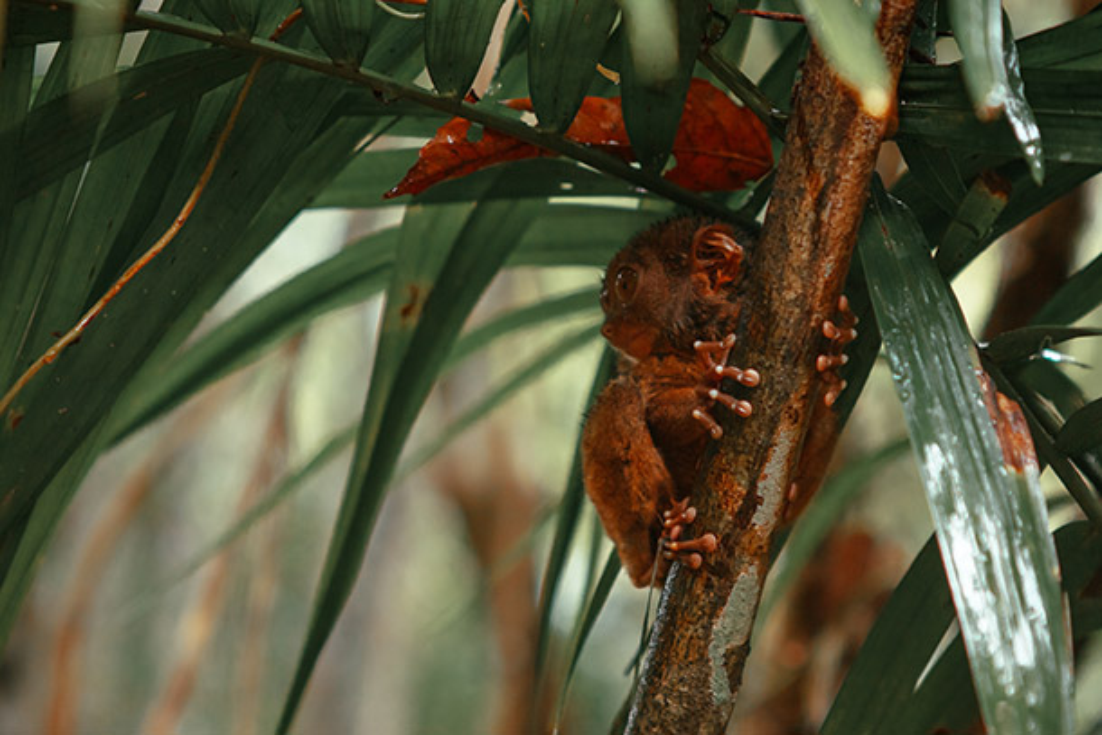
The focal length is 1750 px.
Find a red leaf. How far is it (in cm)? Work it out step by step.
Pixel: (598, 123)
Opposite edges: (418, 156), (768, 138)
Span in pixels = √((768 - 418)² + (156 - 138)²) = 350 px
Actual span ≈ 10.5 cm
Depth = focal length · actual span / span in pixels = 1750 · 10.5 / 350 = 52.5 cm
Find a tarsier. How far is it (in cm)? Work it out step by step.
Pixel: (672, 387)
Opposite edges: (633, 582), (705, 221)
Span in pixels = √((705 - 633)² + (582 - 221)²) = 368 px
Actual span ≈ 12.1 cm
Depth = focal length · actual span / span in pixels = 1750 · 12.1 / 368 = 57.5 cm
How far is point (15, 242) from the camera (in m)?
0.471
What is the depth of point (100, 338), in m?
0.467
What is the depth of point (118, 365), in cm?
46.7
